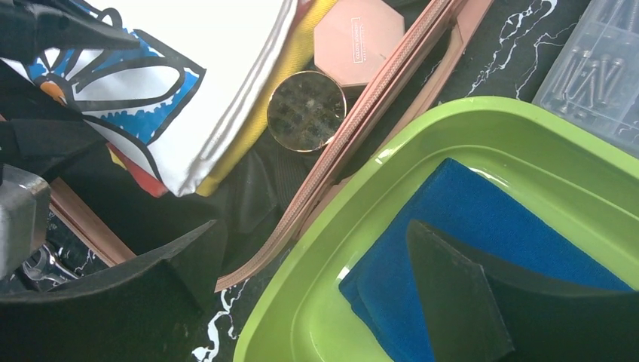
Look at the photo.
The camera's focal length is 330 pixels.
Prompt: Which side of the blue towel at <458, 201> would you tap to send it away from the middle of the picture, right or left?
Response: left

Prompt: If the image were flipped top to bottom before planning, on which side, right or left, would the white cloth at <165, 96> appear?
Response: left

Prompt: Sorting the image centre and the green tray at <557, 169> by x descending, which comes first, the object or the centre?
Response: the object

